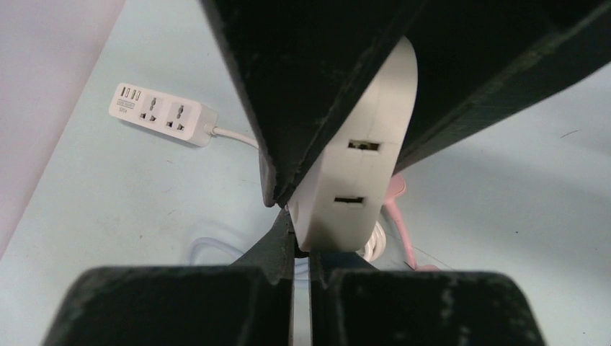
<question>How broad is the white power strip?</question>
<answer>4.9 cm</answer>
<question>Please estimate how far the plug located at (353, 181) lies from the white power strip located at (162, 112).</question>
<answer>38.2 cm</answer>
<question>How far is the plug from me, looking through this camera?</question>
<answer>6.7 cm</answer>
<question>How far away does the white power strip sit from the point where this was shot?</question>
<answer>38.7 cm</answer>
